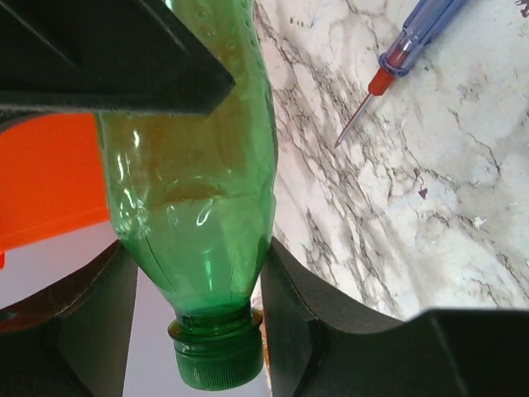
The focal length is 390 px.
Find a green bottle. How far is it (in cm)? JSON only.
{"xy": [191, 179], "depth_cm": 10.6}
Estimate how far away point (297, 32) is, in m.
0.400
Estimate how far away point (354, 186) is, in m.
0.371
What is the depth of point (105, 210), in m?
0.519
